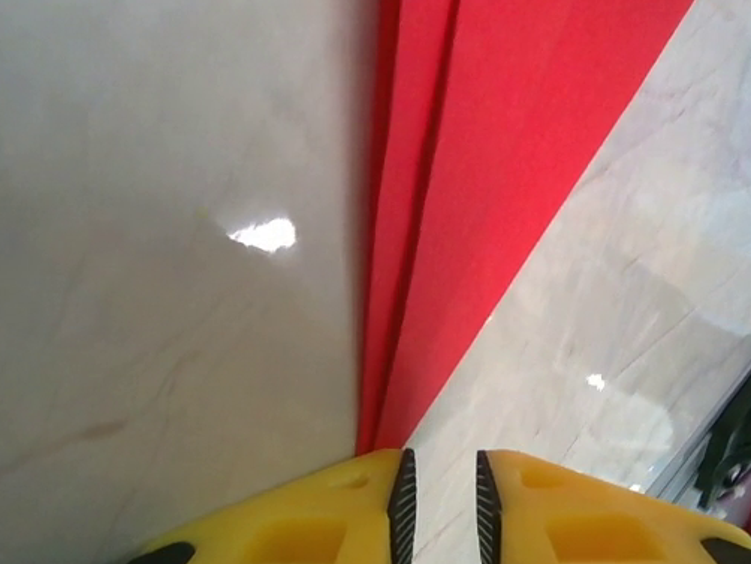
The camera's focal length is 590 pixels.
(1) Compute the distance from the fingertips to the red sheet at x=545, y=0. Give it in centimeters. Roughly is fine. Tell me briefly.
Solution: approx 7 centimetres
